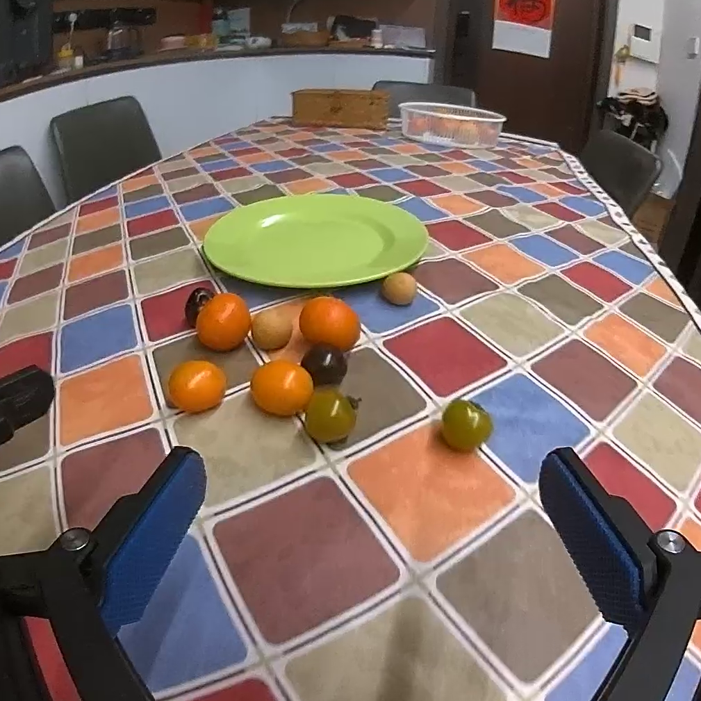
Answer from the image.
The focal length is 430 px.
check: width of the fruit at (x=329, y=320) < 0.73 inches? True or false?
false
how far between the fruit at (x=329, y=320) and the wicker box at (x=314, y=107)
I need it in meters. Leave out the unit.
0.951
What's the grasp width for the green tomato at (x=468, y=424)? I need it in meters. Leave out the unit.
0.028
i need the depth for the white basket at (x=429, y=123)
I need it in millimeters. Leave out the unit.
881
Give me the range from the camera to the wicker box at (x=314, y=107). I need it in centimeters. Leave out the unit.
102.2
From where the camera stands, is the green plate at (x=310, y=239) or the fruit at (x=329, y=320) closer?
fruit
